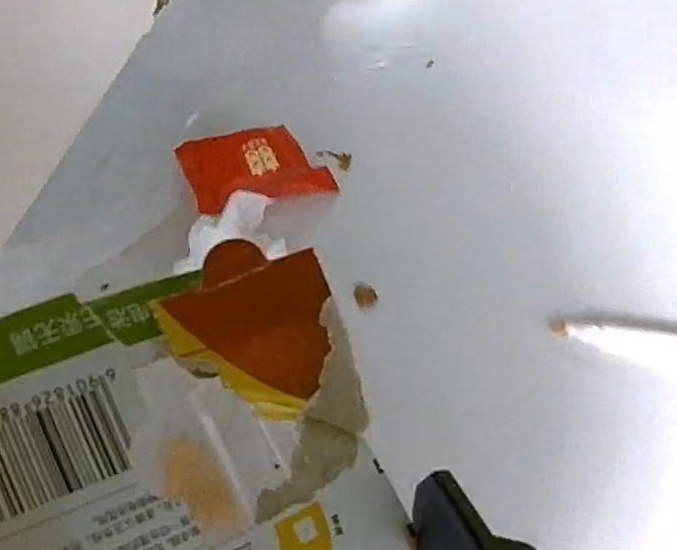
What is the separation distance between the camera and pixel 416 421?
24.5 cm

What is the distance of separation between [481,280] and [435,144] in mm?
82

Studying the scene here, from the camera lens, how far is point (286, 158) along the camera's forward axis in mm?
299

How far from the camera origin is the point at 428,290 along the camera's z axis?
27.4 centimetres

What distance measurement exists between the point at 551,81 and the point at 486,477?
0.765ft

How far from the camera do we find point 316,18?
0.372 m

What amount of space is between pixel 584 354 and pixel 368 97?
18.0 centimetres

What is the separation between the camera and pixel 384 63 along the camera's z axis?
0.348 meters

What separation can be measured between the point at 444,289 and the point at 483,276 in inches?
0.79

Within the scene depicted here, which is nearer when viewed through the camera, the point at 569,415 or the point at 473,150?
the point at 569,415

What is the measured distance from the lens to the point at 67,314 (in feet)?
0.308

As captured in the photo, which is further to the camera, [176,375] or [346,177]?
[346,177]

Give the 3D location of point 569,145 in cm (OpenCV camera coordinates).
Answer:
(13.0, -7.2, 31.3)

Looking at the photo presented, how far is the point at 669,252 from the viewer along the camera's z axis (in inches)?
11.01

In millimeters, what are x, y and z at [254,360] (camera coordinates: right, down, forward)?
(-15, 15, 104)

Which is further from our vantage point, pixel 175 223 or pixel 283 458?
pixel 175 223

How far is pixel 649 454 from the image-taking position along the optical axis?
0.761 feet

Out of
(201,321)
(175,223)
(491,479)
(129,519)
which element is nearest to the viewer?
(129,519)

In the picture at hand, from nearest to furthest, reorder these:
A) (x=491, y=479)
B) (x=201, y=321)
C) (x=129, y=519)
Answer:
(x=129, y=519) < (x=201, y=321) < (x=491, y=479)

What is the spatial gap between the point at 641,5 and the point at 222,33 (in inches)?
12.05

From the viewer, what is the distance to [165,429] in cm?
9.2

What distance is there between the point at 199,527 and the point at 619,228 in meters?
0.268

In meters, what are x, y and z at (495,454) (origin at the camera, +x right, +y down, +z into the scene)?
(0.067, 0.071, 0.236)
